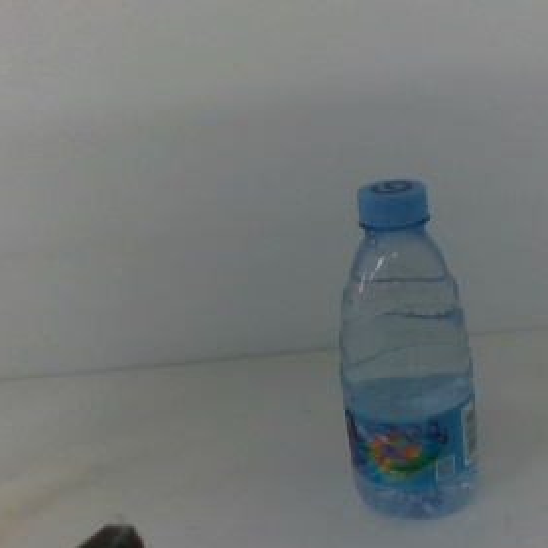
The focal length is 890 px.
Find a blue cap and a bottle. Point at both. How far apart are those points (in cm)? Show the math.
Blue cap: pixel (389, 200), depth ≈ 38.9 cm
Bottle: pixel (407, 381), depth ≈ 41.5 cm
Difference across the image ≈ 8.0 cm
Depth difference = 41.5 - 38.9 = 2.6 cm
Distance = √(difference across the image² + depth difference²) = √(8.0² + 2.6²) = 8.4 cm
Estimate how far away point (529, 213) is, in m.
0.619
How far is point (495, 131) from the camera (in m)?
0.593
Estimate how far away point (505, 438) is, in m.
0.516
